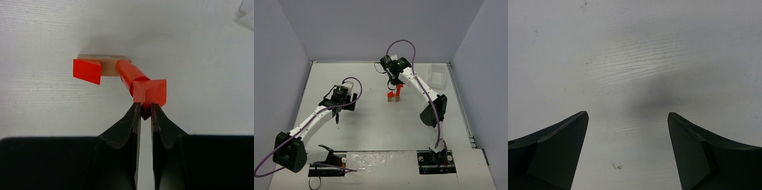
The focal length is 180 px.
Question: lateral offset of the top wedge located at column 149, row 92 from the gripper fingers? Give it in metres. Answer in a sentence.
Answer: Measured left/right from the fingertips, the top wedge located at column 149, row 92 sits 0.003 m to the right.

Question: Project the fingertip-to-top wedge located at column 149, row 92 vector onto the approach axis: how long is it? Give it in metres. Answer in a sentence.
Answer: Ignoring sideways offset, the top wedge located at column 149, row 92 is ahead of the fingertips along the tool axis by 0.014 m.

